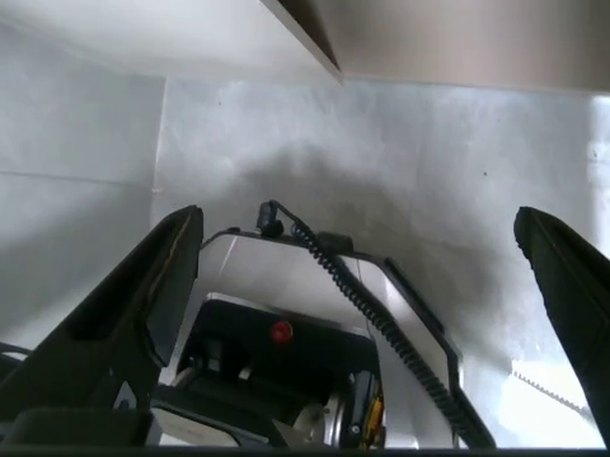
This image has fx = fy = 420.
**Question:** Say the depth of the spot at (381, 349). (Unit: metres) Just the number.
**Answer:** 0.522

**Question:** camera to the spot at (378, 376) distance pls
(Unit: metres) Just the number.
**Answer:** 0.534

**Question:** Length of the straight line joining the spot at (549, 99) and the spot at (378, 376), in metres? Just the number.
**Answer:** 0.509

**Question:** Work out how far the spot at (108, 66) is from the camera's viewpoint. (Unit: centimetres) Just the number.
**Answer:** 77.3

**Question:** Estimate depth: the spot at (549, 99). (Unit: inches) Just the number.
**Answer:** 25.4

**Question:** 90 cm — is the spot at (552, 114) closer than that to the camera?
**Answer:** yes

